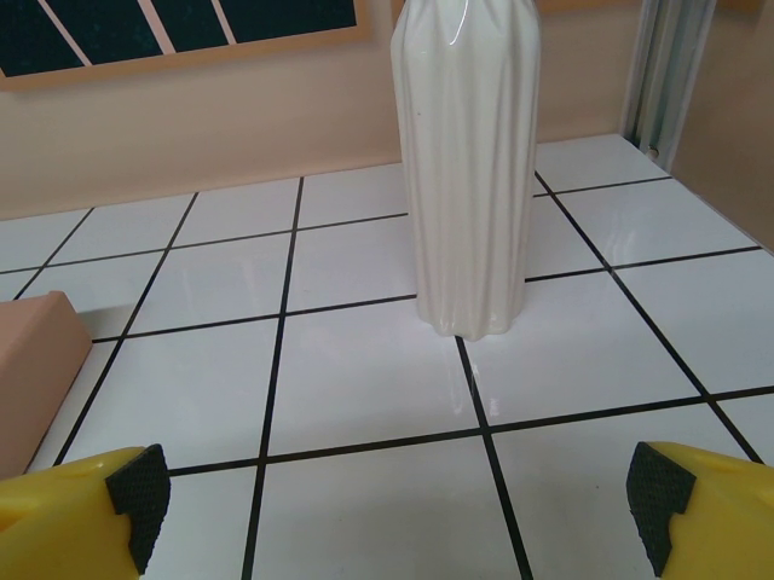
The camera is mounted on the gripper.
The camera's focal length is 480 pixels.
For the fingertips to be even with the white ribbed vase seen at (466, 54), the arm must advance 4.7 inches.
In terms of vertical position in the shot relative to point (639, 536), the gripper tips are further up.
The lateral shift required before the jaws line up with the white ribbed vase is 1.0 inches right.
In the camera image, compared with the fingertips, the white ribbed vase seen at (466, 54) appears higher.
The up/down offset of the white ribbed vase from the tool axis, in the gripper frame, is 2.9 inches up.
